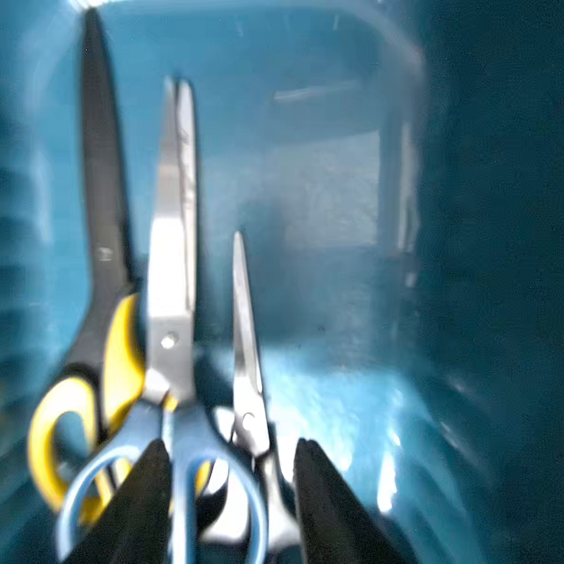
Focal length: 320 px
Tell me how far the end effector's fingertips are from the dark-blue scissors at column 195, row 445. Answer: That's about 2.2 centimeters.
